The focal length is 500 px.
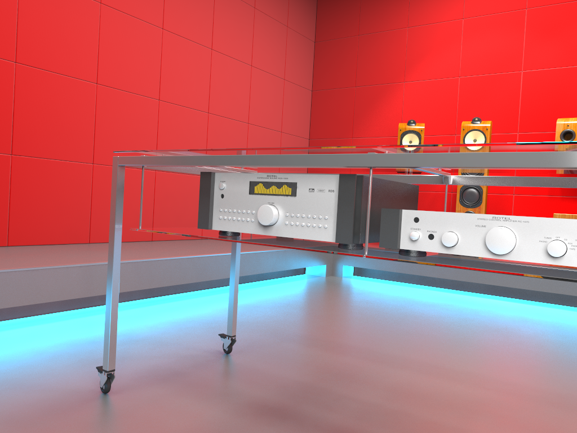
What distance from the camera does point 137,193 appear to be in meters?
3.43

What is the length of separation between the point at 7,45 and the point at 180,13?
4.38 ft

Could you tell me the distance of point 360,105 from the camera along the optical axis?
4.85 metres

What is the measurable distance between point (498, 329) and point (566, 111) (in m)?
2.21

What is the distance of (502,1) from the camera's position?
13.6 feet

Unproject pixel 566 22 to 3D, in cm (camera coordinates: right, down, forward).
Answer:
(215, -150, 387)

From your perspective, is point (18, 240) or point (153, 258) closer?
point (153, 258)

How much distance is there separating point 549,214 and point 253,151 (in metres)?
3.49

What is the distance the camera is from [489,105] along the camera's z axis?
418 cm

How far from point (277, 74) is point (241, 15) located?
0.66 meters

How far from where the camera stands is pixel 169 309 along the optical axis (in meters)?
2.54

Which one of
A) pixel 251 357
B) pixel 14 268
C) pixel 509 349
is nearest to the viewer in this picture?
pixel 251 357

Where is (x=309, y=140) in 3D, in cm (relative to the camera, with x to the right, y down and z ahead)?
(21, -79, 519)

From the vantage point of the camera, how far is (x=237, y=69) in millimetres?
4195

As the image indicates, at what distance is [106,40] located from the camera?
3156 millimetres

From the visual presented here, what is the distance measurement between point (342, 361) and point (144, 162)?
1041 millimetres

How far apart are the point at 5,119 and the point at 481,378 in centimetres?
262

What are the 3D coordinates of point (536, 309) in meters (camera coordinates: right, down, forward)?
(1.55, 0.58, 3.12)

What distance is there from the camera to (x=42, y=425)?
121cm

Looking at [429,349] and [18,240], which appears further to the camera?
[18,240]

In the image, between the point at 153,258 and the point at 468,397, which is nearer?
the point at 468,397

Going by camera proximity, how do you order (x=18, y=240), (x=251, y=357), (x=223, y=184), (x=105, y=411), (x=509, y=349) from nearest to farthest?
(x=223, y=184)
(x=105, y=411)
(x=251, y=357)
(x=509, y=349)
(x=18, y=240)

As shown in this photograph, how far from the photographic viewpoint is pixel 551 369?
1899mm
